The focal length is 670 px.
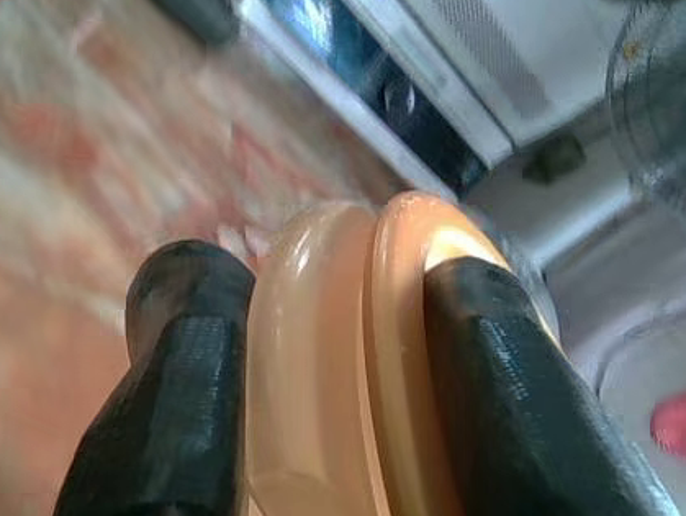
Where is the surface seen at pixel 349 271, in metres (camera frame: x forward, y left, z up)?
(0.092, -0.001, -0.002)

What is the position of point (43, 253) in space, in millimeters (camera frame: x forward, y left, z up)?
(218, 102, 2)

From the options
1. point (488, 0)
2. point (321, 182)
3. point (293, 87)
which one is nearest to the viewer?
point (321, 182)

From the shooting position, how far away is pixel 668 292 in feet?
3.154

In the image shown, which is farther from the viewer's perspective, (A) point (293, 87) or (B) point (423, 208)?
(A) point (293, 87)

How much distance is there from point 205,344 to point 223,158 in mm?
361

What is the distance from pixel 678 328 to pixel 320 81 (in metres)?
0.603

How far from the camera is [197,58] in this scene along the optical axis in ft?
1.679

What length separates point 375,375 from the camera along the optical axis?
74 millimetres

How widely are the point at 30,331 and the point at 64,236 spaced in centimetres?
5.3

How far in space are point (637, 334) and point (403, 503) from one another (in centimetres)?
100.3

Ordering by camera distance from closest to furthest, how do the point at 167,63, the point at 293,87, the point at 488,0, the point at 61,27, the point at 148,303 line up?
the point at 148,303 < the point at 61,27 < the point at 167,63 < the point at 293,87 < the point at 488,0

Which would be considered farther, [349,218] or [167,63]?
[167,63]

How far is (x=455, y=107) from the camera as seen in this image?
3.571 feet

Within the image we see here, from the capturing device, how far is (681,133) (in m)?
0.795

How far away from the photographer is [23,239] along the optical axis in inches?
8.43

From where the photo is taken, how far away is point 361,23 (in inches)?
36.96

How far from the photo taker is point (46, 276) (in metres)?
0.212

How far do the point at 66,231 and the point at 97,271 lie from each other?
19 mm

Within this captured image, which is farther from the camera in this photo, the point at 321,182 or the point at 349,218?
the point at 321,182

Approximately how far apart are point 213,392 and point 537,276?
89.7 cm

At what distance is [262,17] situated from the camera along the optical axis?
2.852 ft

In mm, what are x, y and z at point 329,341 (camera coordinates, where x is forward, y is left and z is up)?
(81, 2, -10)
